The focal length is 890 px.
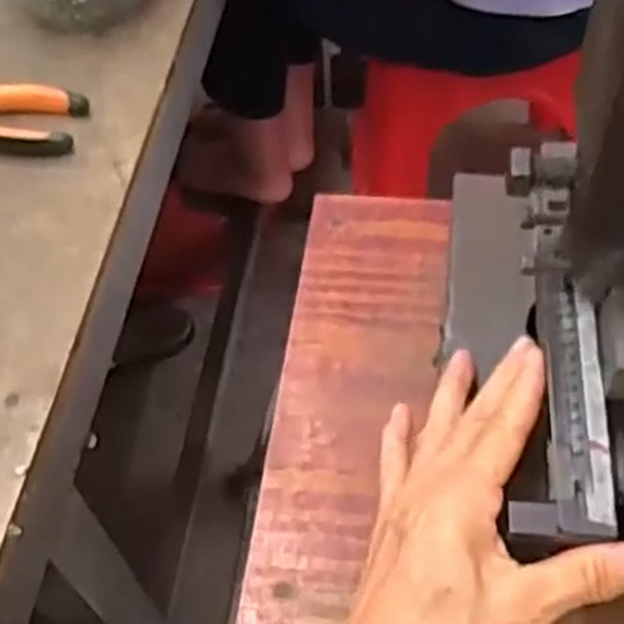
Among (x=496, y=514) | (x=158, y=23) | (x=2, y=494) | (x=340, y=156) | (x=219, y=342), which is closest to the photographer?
(x=496, y=514)

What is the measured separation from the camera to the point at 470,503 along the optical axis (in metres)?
0.349

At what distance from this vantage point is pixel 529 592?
341 millimetres

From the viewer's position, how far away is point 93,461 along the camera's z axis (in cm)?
118.2

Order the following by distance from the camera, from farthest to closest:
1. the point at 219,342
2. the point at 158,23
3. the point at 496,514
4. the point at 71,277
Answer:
the point at 219,342 → the point at 158,23 → the point at 71,277 → the point at 496,514

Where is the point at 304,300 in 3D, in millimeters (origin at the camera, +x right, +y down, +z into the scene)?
(-5, -7, 568)

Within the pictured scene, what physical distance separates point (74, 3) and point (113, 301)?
0.237m

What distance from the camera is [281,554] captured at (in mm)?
477

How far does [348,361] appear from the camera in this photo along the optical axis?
1.787ft

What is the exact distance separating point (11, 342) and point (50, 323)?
0.025 meters

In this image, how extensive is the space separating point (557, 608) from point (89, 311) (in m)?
0.316

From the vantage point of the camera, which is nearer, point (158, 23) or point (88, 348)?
point (88, 348)

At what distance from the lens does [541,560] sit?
0.354 meters

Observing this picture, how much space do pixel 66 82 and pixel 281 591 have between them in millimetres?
394

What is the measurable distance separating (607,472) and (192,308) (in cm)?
99.5

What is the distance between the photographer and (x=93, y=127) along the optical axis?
615 mm

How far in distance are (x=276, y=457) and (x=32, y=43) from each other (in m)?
0.382

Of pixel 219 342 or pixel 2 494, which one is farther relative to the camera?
pixel 219 342

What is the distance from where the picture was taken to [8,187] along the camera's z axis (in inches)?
23.03

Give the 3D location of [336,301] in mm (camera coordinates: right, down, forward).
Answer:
(16, -6, 567)

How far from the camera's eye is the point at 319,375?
0.539m

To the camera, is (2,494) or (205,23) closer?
(2,494)

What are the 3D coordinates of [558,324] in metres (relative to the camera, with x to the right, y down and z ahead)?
(0.107, 0.005, 0.393)
